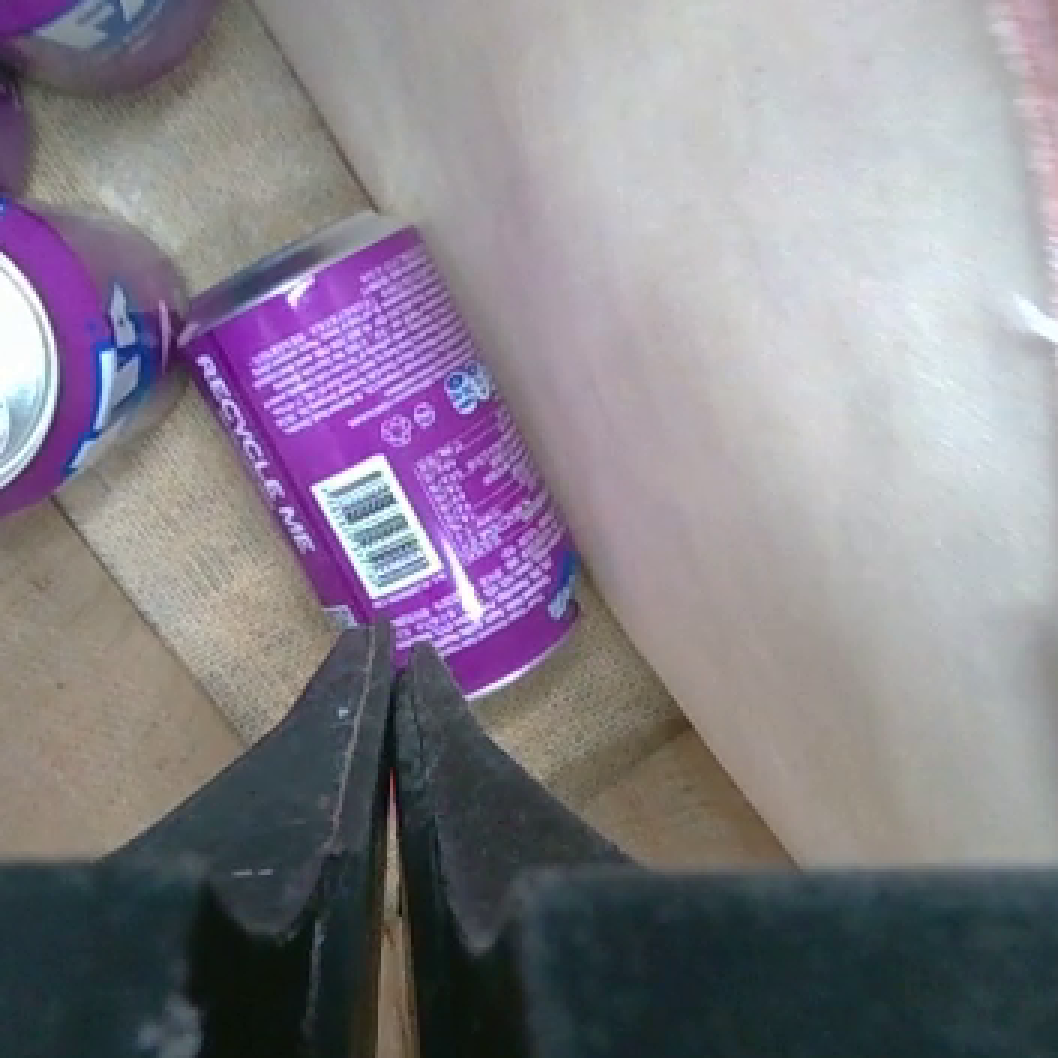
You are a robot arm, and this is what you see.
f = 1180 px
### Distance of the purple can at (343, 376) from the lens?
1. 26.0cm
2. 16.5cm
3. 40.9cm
1

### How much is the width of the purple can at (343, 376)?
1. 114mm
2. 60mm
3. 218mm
2

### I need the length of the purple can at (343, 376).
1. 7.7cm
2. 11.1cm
2

